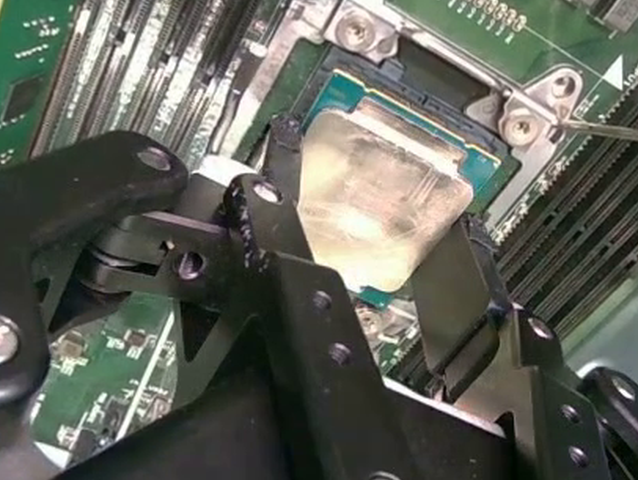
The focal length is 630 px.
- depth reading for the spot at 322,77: 142 mm
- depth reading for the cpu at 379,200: 147 mm
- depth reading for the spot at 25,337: 64 mm
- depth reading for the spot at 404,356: 197 mm
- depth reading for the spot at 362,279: 161 mm
